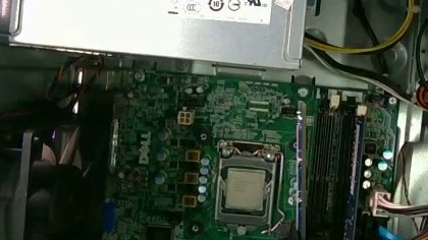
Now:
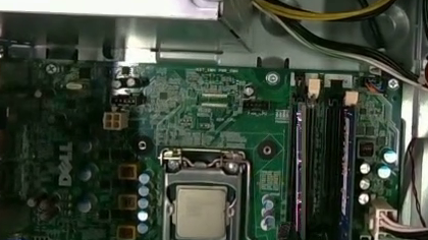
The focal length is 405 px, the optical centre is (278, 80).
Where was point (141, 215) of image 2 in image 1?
[200, 188]
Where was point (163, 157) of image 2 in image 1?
[219, 146]
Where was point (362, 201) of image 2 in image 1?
[365, 186]
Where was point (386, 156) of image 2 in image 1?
[385, 154]
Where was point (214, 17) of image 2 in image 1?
[296, 68]
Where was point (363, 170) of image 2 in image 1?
[367, 163]
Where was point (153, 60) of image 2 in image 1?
[213, 73]
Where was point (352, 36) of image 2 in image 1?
[363, 62]
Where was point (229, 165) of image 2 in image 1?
[268, 155]
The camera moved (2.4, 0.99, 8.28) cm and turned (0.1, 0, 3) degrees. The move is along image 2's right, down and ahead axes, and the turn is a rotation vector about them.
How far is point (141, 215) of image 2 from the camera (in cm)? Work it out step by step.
Same point in image 1: (200, 188)
Lens distortion: small
Without the rotation = (200, 188) rotated by (-0.1, 0, -3) degrees = (206, 193)
Disparity in x = 206 - 141 = 65 px
Pixels from centre = 206 - 278 = -72 px
Depth = (focal length * move right - pixels from centre * move ahead) / disparity = (405 * 2.4 - (-72) * 8.28) / 65 = (972 - (-596.16)) / 65 = 1568.16 / 65 = 24.1 cm
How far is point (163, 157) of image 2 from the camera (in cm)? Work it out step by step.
Same point in image 1: (219, 146)
Lens distortion: small
Without the rotation = (219, 146) rotated by (-0.1, 0, -3) degrees = (223, 150)
Disparity in x = 223 - 163 = 60 px
Pixels from centre = 223 - 278 = -55 px
Depth = (focal length * move right - pixels from centre * move ahead) / disparity = (405 * 2.4 - (-55) * 8.28) / 60 = (972 - (-455.4)) / 60 = 1427.4 / 60 = 23.8 cm
